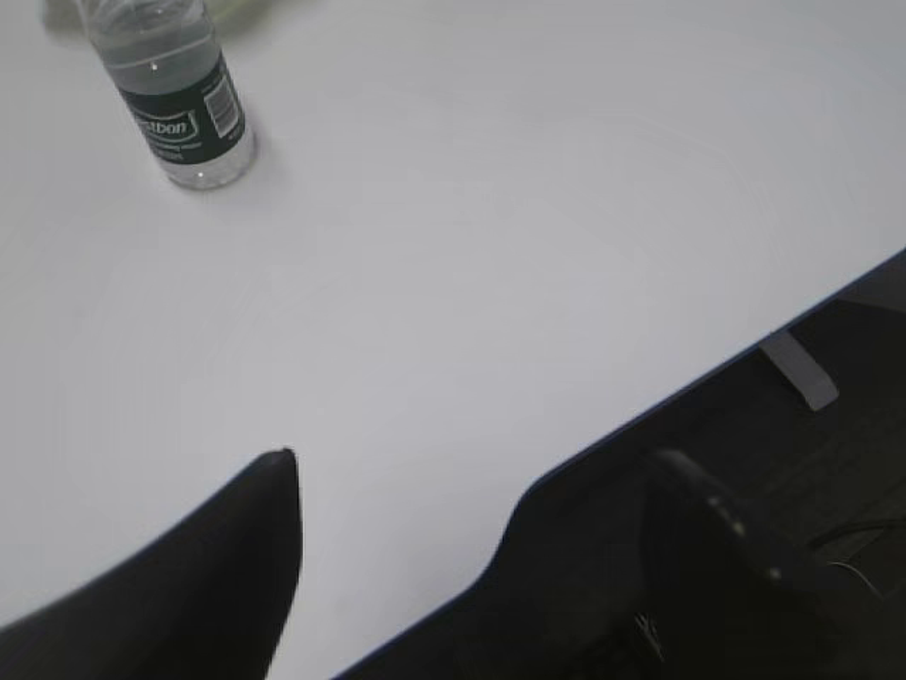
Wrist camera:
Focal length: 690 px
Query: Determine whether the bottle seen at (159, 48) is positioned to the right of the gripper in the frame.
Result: no
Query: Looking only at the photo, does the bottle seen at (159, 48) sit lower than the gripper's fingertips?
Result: No.
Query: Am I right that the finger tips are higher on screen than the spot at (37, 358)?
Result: No.
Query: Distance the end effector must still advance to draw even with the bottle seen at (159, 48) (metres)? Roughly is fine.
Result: About 0.27 m, forward only.
